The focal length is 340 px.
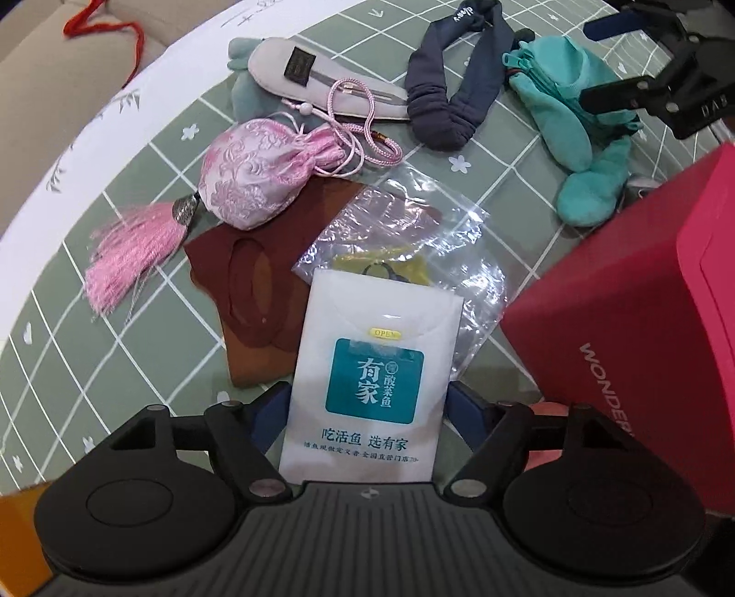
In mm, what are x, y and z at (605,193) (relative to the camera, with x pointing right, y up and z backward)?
(151, 73, -172)

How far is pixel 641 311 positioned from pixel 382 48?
24.5 cm

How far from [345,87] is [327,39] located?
7.9cm

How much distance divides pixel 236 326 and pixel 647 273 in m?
0.168

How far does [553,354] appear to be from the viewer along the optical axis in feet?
0.443

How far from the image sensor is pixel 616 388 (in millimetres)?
103

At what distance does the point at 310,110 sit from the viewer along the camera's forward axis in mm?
164

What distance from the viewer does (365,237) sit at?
17.1 cm

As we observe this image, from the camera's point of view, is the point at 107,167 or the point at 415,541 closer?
the point at 415,541

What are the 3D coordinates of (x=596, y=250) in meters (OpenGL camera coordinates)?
(0.098, 0.025, -0.124)

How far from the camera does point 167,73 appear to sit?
19.5 cm

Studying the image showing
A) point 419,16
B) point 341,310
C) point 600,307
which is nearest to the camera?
point 600,307

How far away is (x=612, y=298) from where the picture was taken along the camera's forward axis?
0.085 meters

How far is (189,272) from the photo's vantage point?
16.8 cm

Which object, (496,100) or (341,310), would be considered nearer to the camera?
(341,310)

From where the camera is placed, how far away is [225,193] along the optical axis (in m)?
0.148

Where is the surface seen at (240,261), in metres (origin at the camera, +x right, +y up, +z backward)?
(-0.065, 0.023, -0.165)

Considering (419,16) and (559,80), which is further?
(419,16)

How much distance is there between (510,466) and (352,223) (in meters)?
0.136

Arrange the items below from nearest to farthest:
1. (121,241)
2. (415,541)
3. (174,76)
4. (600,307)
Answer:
(415,541), (600,307), (121,241), (174,76)

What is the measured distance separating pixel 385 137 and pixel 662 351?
175 millimetres

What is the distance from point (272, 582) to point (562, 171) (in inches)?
9.85

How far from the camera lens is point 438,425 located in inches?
5.50
